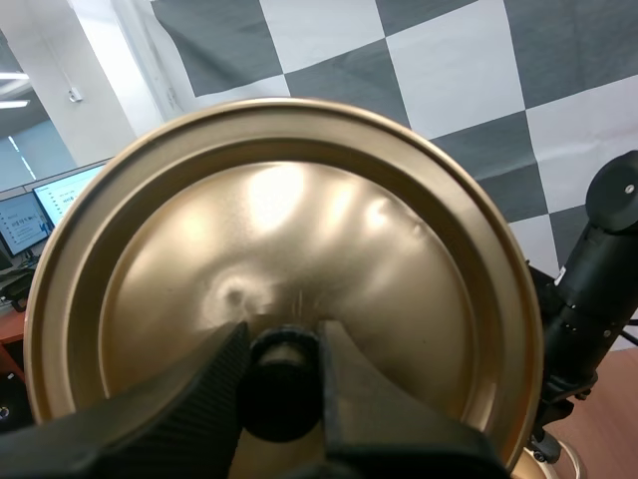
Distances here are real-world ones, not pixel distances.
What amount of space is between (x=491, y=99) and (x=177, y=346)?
0.556 m

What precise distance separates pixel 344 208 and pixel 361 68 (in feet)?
1.628

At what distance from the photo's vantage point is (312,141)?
5.38 inches

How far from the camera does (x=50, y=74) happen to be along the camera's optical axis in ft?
9.710

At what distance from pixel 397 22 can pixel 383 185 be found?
503 mm

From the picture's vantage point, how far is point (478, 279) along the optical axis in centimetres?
13.6

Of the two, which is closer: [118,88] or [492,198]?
[492,198]

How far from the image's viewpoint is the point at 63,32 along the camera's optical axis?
2814 mm

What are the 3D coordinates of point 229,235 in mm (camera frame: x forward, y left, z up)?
(142, 35, 1)

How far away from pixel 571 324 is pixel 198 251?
289 millimetres

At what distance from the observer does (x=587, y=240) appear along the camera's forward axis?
296 mm

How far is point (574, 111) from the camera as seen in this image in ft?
1.746

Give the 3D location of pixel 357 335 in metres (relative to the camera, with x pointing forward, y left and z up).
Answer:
(0.139, -0.011, -0.035)

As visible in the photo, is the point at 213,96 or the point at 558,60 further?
the point at 213,96

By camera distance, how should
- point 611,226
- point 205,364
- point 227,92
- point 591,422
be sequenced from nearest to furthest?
point 205,364 < point 611,226 < point 591,422 < point 227,92

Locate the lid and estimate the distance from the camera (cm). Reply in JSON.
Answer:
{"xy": [300, 230], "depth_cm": 14.2}

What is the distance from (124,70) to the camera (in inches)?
112.57

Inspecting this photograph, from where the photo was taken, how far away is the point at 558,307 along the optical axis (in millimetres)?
306
